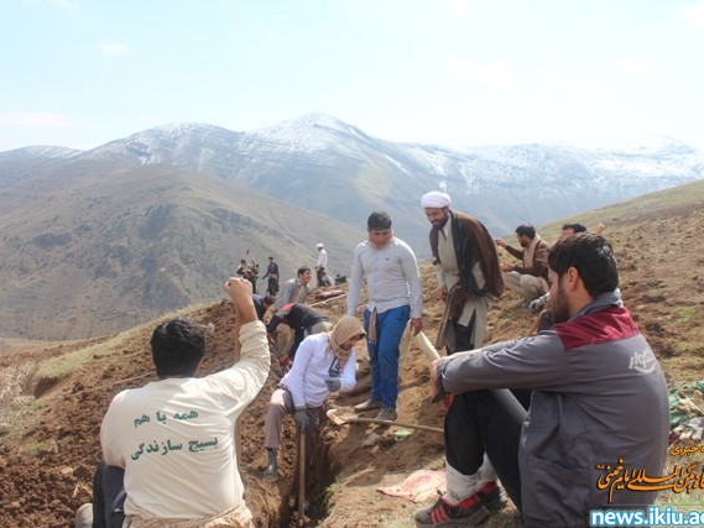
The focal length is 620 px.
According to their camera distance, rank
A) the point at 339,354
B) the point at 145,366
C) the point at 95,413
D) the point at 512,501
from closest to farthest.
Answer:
the point at 512,501 < the point at 339,354 < the point at 95,413 < the point at 145,366

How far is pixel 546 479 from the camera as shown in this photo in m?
2.47

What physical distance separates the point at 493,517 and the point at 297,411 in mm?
2221

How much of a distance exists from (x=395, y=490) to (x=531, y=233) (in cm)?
437

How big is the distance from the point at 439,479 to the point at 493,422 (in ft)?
5.30

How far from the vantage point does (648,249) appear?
10.8m

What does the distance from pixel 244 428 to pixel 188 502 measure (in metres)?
4.12

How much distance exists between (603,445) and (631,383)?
26cm

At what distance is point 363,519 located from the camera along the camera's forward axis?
3.90 metres

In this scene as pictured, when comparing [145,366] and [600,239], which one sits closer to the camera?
[600,239]

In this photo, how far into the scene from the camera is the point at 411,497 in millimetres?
4118

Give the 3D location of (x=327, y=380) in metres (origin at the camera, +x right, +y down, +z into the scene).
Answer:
(-0.21, 0.98, 5.20)

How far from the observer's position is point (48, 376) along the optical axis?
1107 cm

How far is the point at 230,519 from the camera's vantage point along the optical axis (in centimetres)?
283

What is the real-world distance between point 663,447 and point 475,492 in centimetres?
104

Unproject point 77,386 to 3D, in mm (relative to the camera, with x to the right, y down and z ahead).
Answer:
(-4296, 1917, 9583)

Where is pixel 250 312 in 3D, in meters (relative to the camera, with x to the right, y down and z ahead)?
(-0.53, 0.25, 3.21)

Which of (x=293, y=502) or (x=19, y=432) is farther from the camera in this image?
(x=19, y=432)

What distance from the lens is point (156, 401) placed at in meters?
2.67

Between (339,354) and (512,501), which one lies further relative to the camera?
(339,354)

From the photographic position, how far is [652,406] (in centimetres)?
238

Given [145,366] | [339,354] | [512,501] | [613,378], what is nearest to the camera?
[613,378]

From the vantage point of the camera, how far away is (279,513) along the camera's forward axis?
5.01 metres
